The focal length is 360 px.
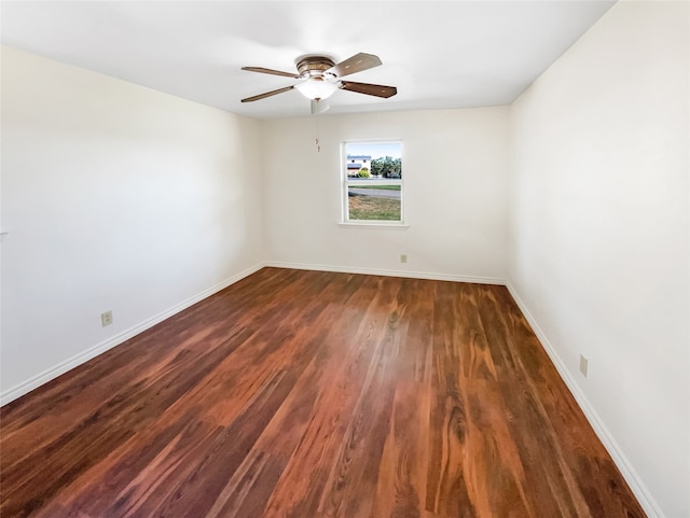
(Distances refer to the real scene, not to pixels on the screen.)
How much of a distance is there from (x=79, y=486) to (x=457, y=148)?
15.5 ft

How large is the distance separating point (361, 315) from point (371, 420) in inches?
66.4

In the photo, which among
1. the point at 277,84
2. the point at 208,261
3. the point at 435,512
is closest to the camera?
the point at 435,512

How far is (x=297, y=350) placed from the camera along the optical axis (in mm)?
3012

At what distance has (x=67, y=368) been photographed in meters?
2.73

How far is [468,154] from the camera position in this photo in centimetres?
461

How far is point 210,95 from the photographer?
3.63 meters

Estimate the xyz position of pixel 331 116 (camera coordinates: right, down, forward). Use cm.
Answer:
(-19, -201, 502)

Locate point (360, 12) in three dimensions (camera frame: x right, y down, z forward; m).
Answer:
(0.08, -1.30, 1.87)

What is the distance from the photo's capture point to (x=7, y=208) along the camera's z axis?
2.33 m

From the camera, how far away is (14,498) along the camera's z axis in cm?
163

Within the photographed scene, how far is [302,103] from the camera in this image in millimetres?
4152

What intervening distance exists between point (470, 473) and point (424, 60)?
2673 millimetres

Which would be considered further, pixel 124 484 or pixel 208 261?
pixel 208 261

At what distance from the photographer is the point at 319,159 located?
5223 millimetres

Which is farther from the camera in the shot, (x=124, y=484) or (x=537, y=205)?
(x=537, y=205)

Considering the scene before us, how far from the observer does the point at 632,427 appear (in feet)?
5.43

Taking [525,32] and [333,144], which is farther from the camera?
[333,144]

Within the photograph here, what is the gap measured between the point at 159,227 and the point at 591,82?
372 cm

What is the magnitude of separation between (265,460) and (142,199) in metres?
2.68

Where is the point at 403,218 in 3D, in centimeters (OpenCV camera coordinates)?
(83, -58, 504)

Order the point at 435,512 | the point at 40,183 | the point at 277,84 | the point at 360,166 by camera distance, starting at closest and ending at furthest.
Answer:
the point at 435,512 < the point at 40,183 < the point at 277,84 < the point at 360,166

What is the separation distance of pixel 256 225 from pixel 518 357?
4.00 meters
